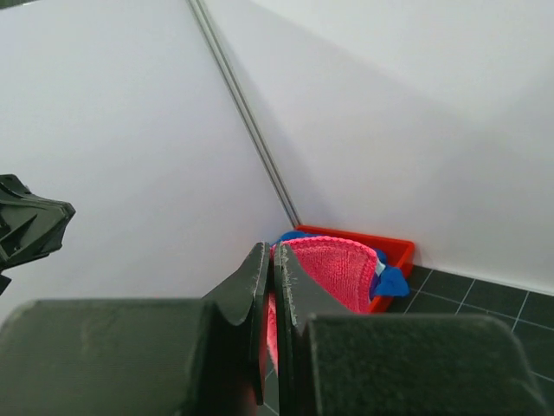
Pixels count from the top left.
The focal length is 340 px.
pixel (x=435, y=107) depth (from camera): 66.3cm
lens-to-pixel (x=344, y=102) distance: 79.9cm
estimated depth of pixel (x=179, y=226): 93.8cm
